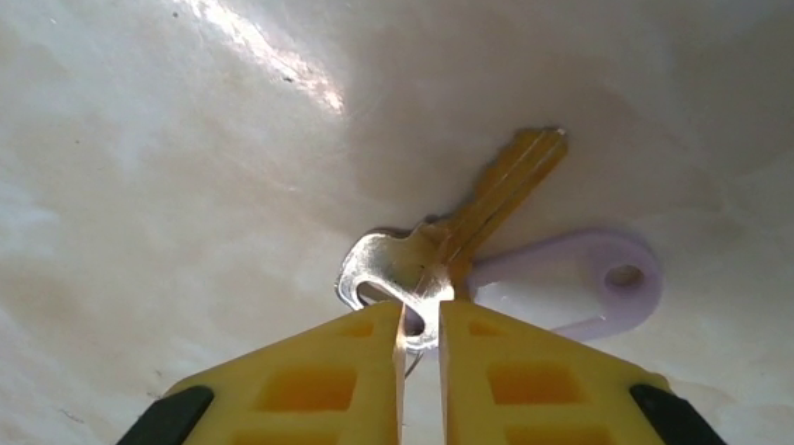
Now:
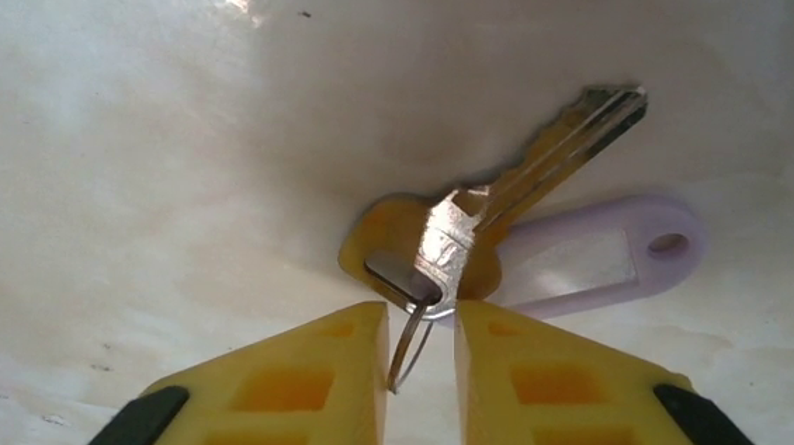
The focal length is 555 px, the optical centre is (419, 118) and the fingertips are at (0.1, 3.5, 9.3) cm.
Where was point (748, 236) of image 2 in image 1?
[705, 271]
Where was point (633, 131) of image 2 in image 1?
[562, 167]
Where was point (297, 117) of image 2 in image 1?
[291, 162]
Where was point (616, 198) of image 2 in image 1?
[567, 231]
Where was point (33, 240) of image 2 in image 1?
[103, 270]
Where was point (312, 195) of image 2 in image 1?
[310, 230]
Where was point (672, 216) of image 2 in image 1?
[624, 249]
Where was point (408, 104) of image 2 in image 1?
[374, 150]
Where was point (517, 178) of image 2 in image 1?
[470, 212]
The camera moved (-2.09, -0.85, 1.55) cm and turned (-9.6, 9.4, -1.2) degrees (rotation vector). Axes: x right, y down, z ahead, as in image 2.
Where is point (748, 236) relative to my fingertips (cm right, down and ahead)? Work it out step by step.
In image 1: (705, 271)
Lens distortion: small
Corrected for the turn = (705, 271) rotated by (9.6, -9.4, 1.2) degrees = (589, 172)
Disparity in x = 589 - 748 = -159 px
Pixels from centre = 589 - 419 = 170 px
Depth = (focal length * move right - pixels from centre * move ahead) / disparity = (555 * (-2.09) - 170 * 1.55) / (-159) = (-1159.95 - 263.5) / (-159) = -1423.45 / (-159) = 9.0 cm
Right of the camera = (x - centre x) * depth / focal length = (748 - 419) * 9.0 / 555 = 5.3 cm
Down from the camera = (y - centre y) * depth / focal length = (236 - 118) * 9.0 / 555 = 1.9 cm
From the fingertips = (right, down, depth) - fingertips = (5.3, 1.9, 9.0) - (0.1, 3.5, 9.3) = (5.2, -1.6, -0.3) cm
Between the fingers? no
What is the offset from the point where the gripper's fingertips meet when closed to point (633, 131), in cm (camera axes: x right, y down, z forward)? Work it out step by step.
In image 1: (562, 167)
Lens distortion: small
Corrected for the turn = (562, 167) rotated by (9.6, -9.4, 1.2) degrees = (468, 75)
Disparity in x = 468 - 633 = -165 px
Pixels from centre = 468 - 419 = 49 px
Depth = (focal length * move right - pixels from centre * move ahead) / disparity = (555 * (-2.09) - 49 * 1.55) / (-165) = (-1159.95 - 75.95) / (-165) = -1235.9 / (-165) = 7.5 cm
Right of the camera = (x - centre x) * depth / focal length = (633 - 419) * 7.5 / 555 = 2.9 cm
Down from the camera = (y - centre y) * depth / focal length = (131 - 118) * 7.5 / 555 = 0.2 cm
From the fingertips = (right, down, depth) - fingertips = (2.9, 0.2, 7.5) - (0.1, 3.5, 9.3) = (2.8, -3.3, -1.8) cm
Between the fingers? no
